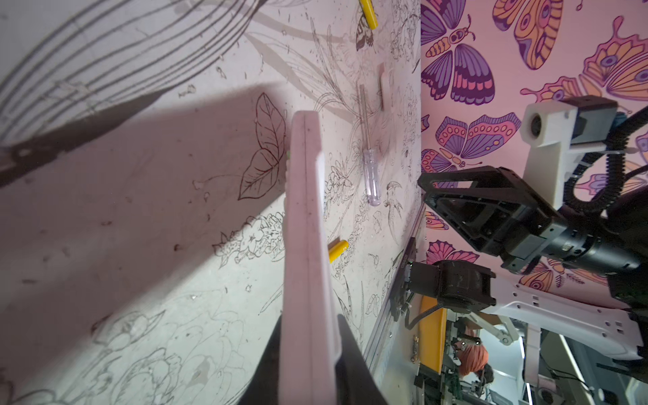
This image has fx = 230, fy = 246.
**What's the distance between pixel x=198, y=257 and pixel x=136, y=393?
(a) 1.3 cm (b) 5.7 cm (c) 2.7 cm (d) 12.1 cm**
(b)

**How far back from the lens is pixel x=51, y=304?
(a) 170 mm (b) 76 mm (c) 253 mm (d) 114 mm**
(b)

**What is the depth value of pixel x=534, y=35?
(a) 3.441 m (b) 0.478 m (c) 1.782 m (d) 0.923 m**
(b)

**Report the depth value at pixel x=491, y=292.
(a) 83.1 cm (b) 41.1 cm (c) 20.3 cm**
(b)

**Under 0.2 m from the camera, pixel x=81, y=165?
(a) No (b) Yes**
(b)

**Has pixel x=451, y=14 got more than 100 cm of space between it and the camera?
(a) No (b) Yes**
(a)

